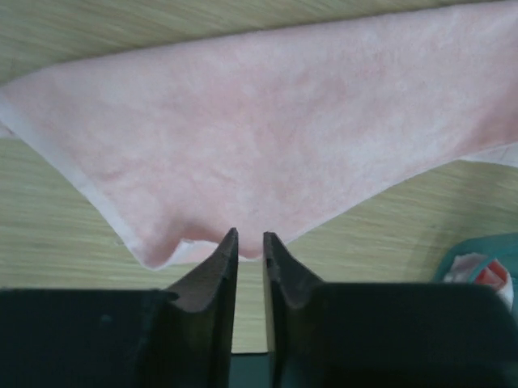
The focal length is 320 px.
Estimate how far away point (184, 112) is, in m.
0.315
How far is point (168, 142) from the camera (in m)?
0.322
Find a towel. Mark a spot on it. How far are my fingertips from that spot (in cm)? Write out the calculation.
Where the fingertips would meet: pixel (252, 234), depth ≈ 14.9 cm
Towel: pixel (256, 132), depth ≈ 34.2 cm
Ahead = object depth - fingertip depth = 34.2 - 14.9 = 19.3 cm
Right of the fingertips ≈ -0.1 cm
Down from the fingertips ≈ -8.6 cm
Straight-line distance = √(ahead² + right² + down²) = √(19.3² + (-0.1)² + (-8.6)²) = 21.1 cm
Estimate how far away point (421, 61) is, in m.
0.352
